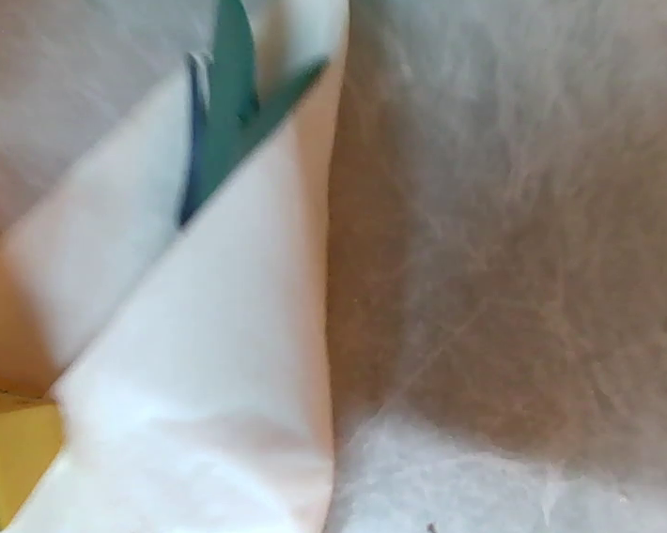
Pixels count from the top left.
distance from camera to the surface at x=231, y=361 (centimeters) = 14.7
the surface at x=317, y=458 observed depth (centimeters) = 14.7
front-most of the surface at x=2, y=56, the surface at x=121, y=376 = surface at x=121, y=376
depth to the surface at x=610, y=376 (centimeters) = 13.7
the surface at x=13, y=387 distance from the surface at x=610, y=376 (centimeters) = 16.6
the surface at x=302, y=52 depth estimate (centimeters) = 15.6
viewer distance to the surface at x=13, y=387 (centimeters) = 17.2
